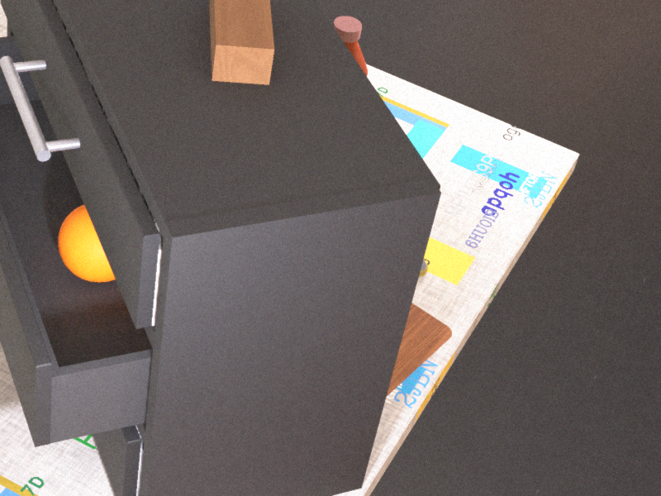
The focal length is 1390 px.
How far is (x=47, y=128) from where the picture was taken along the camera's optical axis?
1342mm

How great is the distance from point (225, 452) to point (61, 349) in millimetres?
160

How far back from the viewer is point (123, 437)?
1114 mm

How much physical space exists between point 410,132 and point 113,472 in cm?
63.7

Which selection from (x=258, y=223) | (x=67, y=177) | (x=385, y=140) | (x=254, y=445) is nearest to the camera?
(x=258, y=223)

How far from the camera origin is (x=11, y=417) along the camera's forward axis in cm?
124.5

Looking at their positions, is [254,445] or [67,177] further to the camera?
[67,177]

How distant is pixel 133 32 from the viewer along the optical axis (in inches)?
43.22

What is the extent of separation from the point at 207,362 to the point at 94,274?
0.596 feet

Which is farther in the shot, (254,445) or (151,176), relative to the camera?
(254,445)

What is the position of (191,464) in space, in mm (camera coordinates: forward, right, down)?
(1118, -112, 174)

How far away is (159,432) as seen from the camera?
1.073 m

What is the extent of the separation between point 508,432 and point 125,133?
1477 millimetres

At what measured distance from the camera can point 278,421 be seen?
1125mm

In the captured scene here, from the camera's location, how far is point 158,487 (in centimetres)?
112.2

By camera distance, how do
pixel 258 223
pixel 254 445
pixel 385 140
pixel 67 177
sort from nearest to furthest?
1. pixel 258 223
2. pixel 385 140
3. pixel 254 445
4. pixel 67 177

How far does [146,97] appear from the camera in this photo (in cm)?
104.0

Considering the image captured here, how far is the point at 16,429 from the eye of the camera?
4.056 ft

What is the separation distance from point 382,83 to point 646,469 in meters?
0.978

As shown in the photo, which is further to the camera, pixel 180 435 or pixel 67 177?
pixel 67 177

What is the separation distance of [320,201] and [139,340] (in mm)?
259

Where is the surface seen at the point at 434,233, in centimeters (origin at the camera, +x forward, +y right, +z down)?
(151.6, 11.3, -1.6)

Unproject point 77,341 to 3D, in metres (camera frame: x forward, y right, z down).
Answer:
(1.148, -0.210, 0.077)
